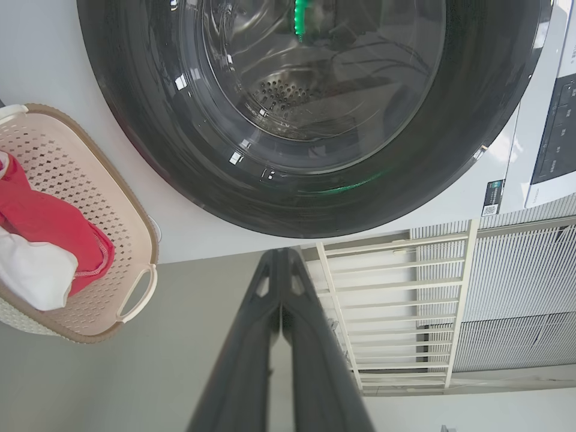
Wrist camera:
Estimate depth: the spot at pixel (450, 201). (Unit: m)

Around 0.435 m.

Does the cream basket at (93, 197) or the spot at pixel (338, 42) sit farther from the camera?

The farther one is the cream basket at (93, 197).

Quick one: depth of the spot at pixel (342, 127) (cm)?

I'd say 40.7 cm.

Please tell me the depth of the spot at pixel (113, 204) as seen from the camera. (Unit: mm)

Roughly 461 mm.

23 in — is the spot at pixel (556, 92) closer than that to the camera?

Yes.

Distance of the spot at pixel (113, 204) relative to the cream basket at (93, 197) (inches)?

Looks like 1.2 in.

